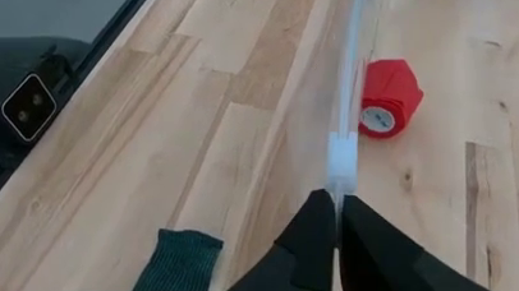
The side of the gripper that the red bandage roll at (390, 98) is on is the right.
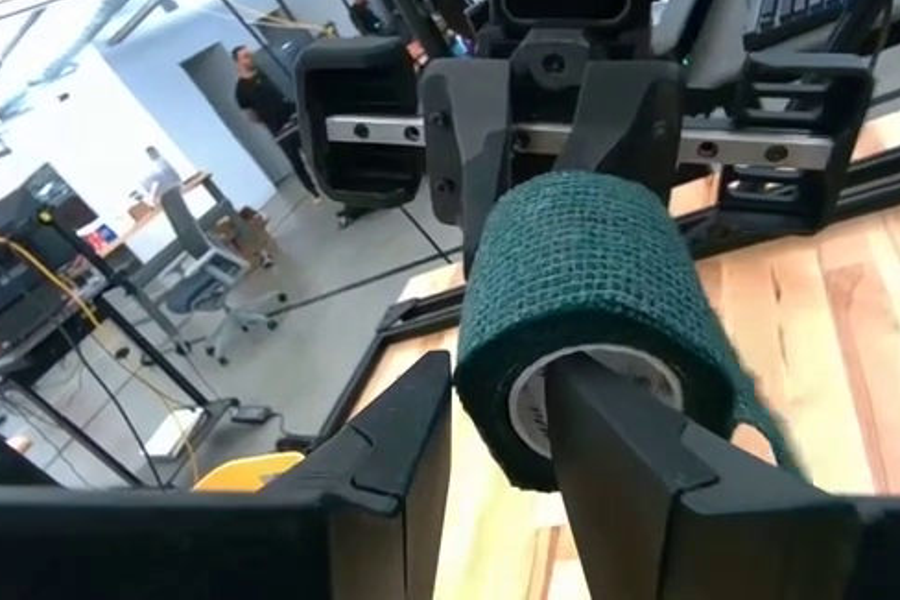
The side of the gripper that the roll at (581, 305) is on is the right.
